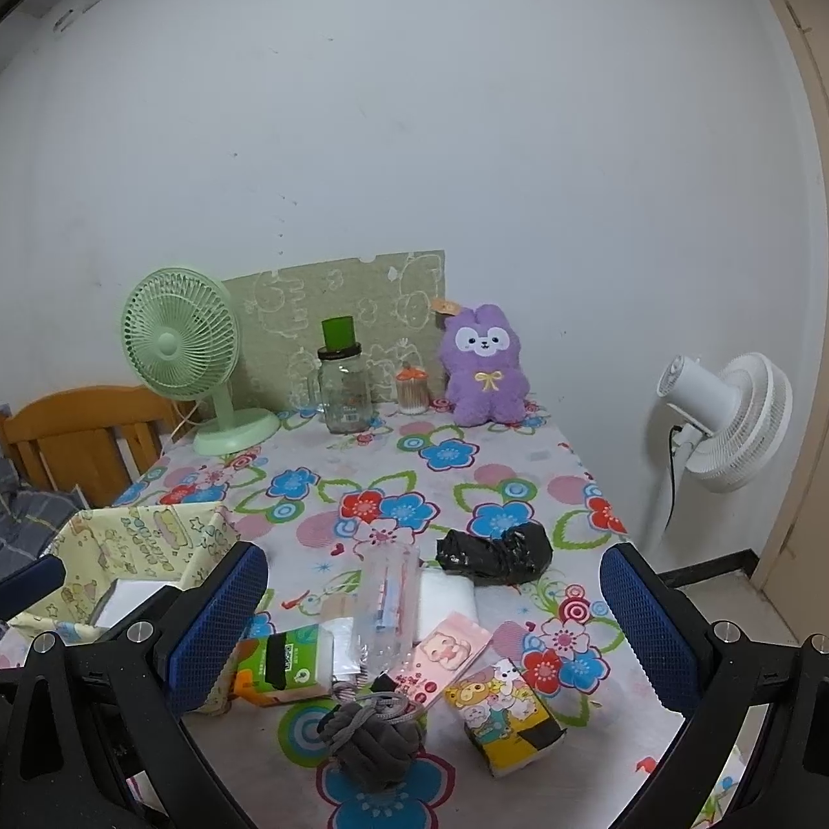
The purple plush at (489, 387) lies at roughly 62.3 centimetres from the camera.
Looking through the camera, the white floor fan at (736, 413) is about 57.7 centimetres away.
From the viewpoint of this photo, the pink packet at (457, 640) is 26.0 centimetres away.
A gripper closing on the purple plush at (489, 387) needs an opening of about 11.9 centimetres.
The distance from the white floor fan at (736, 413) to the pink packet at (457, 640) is 65.2 centimetres.
